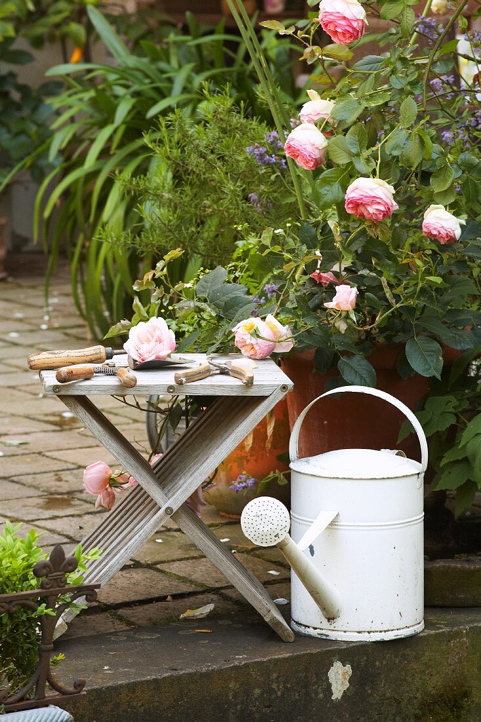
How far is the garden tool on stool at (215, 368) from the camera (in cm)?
441.6
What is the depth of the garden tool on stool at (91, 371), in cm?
422.7
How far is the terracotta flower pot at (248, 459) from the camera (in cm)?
626.6
